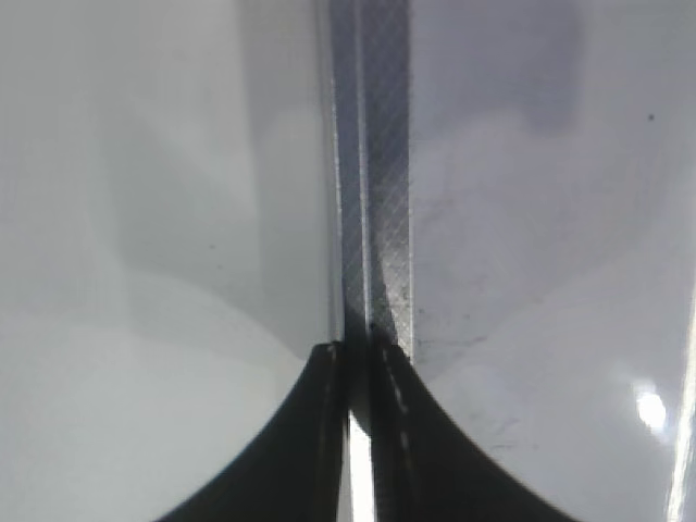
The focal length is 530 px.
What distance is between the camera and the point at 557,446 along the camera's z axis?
138mm

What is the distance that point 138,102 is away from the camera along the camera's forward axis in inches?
4.08

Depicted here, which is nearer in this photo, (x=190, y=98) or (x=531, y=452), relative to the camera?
(x=190, y=98)

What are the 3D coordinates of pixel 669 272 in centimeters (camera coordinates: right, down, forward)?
(7.7, 0.7, 13.0)

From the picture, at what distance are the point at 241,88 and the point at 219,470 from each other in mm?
88

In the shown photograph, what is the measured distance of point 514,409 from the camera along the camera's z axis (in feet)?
0.437

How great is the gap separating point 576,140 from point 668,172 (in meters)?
0.024

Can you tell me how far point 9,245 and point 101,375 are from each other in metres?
0.033

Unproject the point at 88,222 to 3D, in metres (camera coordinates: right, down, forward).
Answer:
(-0.052, -0.004, 0.108)

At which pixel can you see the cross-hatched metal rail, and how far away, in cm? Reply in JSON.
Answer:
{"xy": [376, 216], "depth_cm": 11.7}

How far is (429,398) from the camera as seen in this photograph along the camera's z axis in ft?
0.303

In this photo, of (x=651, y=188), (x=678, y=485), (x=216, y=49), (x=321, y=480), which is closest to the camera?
(x=321, y=480)

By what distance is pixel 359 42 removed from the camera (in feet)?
0.349

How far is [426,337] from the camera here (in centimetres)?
12.5

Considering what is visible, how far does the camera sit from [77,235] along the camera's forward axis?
10.9 cm

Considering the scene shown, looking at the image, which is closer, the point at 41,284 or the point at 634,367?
the point at 41,284

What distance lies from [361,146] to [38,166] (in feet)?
0.207

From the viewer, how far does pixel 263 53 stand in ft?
0.345
